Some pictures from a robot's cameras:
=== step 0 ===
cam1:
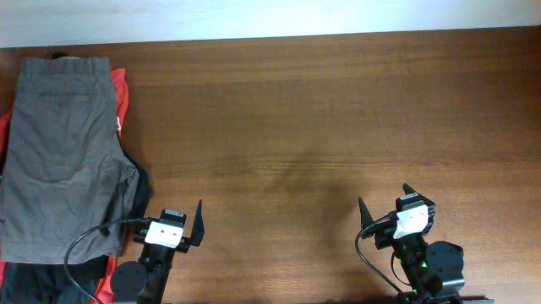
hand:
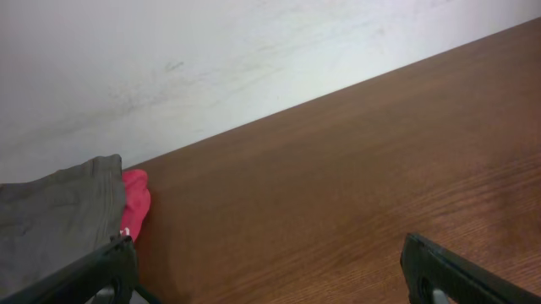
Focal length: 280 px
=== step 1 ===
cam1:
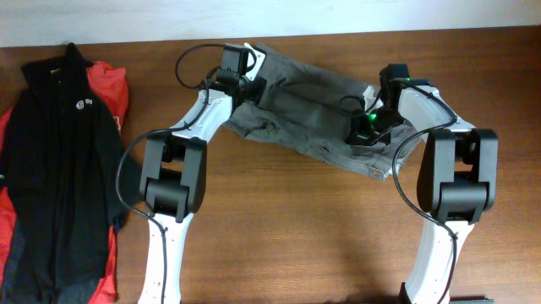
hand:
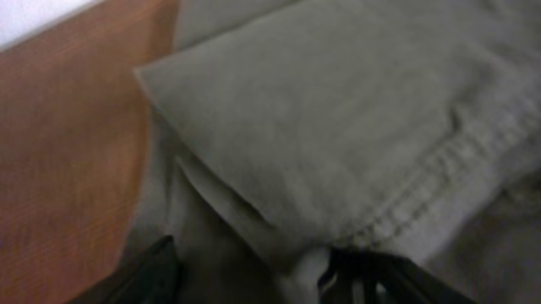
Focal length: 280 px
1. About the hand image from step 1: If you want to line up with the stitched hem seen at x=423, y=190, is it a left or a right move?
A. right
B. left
A
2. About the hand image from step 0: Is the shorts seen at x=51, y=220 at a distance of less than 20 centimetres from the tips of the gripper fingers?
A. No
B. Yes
A
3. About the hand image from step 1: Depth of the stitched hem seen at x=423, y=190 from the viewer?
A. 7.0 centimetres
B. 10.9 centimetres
B
